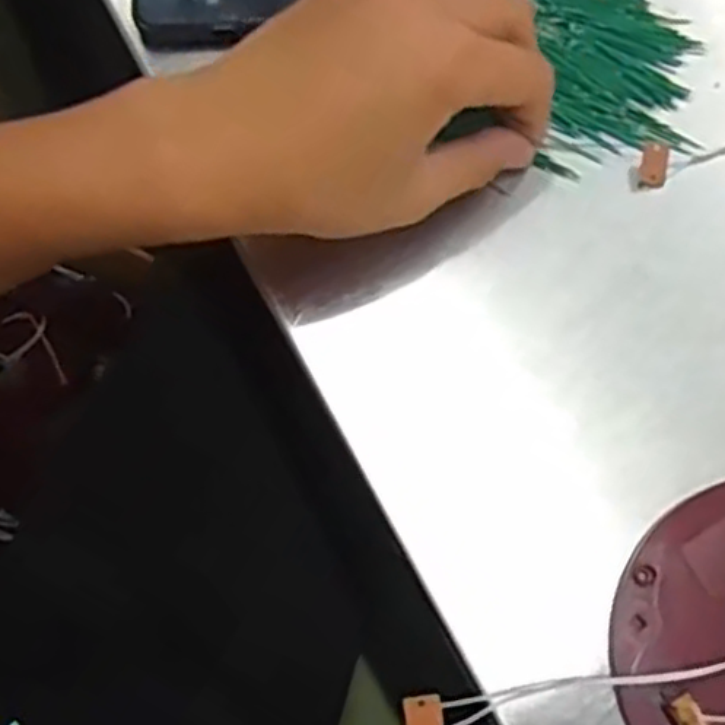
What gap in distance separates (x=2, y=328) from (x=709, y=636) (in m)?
0.68

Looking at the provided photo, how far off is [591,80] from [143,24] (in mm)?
192

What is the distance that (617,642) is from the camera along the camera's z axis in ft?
1.12

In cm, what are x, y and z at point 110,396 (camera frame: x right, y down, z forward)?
(-14.2, 1.8, 54.6)

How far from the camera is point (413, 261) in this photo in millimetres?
402

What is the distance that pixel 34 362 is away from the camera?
0.82 m

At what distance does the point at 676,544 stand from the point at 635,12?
0.743 ft

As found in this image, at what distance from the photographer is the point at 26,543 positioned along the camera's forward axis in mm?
528

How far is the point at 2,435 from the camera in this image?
2.700 feet

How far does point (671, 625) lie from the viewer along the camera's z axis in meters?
0.34

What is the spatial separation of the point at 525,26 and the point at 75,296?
0.60 meters

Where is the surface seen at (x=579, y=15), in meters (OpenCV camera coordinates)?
(0.094, -0.151, 0.406)

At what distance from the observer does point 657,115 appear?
39.6cm

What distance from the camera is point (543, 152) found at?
39.5cm

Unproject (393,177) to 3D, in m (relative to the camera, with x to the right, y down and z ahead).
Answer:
(0.011, -0.065, 0.332)

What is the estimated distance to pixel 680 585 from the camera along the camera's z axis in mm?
343
